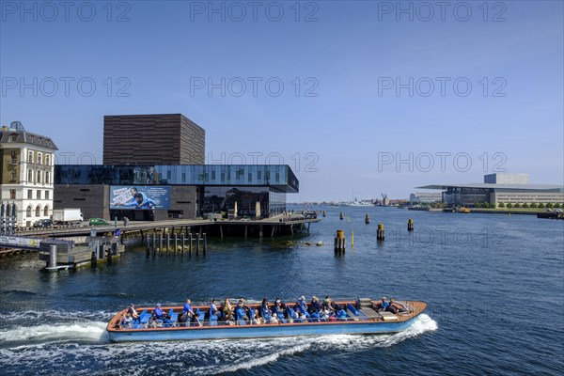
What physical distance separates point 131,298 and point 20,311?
313 inches

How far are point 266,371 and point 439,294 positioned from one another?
74.2 feet

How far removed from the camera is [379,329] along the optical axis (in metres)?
27.5

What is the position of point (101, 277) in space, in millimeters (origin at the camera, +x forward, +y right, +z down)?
(41781, -18675, 9265)

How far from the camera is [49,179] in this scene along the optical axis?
73062 millimetres

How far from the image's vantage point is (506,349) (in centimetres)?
2533

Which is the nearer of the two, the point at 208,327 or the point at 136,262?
the point at 208,327

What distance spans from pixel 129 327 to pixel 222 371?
23.5 ft

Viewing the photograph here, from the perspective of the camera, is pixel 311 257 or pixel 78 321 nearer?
pixel 78 321

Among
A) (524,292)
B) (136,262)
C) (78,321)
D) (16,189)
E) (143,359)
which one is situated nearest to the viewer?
(143,359)

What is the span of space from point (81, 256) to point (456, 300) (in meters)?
40.4

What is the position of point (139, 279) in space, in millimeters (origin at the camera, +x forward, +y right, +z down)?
(41688, -14664, 9437)

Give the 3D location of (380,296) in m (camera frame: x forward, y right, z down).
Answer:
(37.12, 9.01, 9.96)

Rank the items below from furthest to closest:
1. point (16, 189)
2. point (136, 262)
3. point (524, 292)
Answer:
point (16, 189)
point (136, 262)
point (524, 292)

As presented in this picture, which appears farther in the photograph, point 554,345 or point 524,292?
point 524,292

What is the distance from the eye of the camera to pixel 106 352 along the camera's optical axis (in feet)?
76.5

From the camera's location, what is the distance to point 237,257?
58125 mm

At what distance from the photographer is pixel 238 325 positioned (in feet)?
84.4

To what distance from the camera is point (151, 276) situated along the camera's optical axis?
43281mm

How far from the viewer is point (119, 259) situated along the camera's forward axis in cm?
5331

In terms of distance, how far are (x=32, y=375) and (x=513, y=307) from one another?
1367 inches

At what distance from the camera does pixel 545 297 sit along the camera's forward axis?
3734 cm

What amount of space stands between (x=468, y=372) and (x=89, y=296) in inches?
1145
